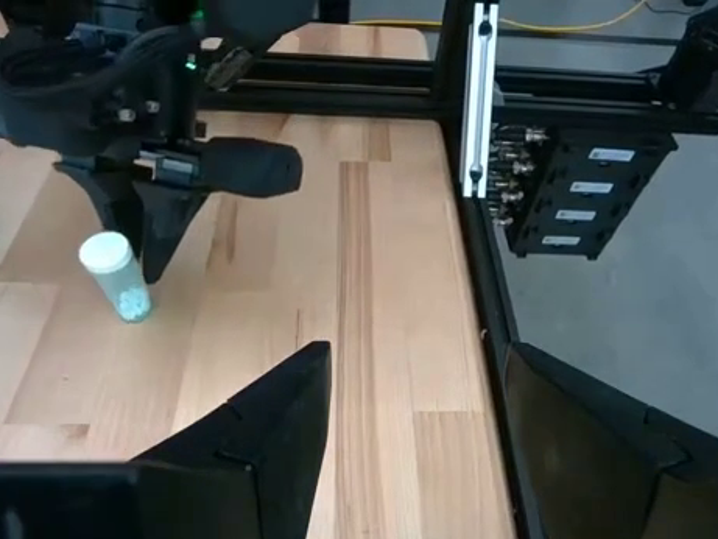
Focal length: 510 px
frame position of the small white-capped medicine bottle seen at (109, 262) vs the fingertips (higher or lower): Higher.
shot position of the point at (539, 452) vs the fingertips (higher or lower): Lower.
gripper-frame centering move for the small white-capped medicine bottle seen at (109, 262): 0.163 m left, 0.032 m down.
